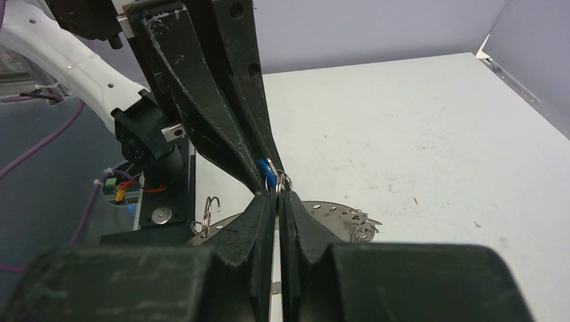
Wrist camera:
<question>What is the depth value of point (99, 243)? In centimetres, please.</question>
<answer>About 41.5 centimetres</answer>
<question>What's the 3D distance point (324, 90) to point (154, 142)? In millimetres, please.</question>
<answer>About 398 millimetres</answer>
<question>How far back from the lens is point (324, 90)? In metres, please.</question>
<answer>About 0.648 metres</answer>
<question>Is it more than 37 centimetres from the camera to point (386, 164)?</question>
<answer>Yep</answer>
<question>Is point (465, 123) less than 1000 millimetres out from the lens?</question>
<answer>Yep</answer>
